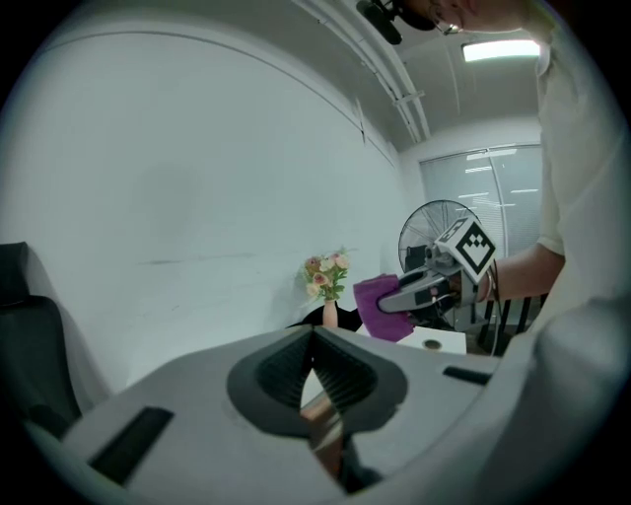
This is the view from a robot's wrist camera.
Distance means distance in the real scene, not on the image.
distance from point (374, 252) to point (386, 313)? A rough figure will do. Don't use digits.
Ninety-eight centimetres.

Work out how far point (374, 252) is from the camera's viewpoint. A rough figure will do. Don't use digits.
One hundred twelve centimetres.

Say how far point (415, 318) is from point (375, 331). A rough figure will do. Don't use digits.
Seven centimetres.

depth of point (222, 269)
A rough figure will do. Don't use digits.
Forty-one centimetres.

